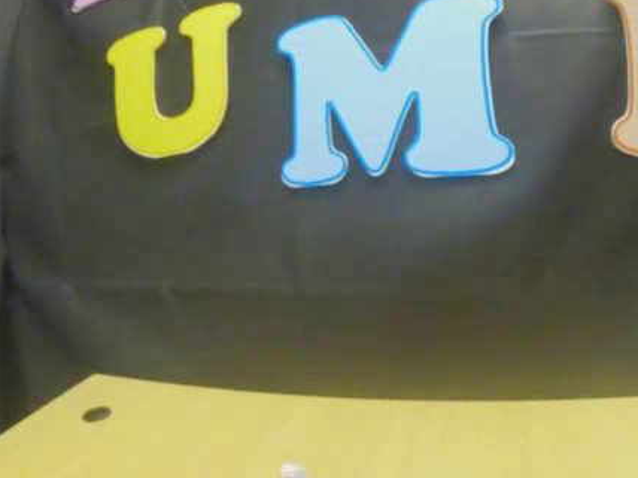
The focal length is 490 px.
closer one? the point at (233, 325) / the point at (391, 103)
The point at (391, 103)
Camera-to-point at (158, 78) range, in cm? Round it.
89 centimeters
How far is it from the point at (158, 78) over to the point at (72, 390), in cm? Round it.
69 centimeters
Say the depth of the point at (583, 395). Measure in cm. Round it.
59 centimeters
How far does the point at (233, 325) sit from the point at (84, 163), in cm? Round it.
55 centimeters
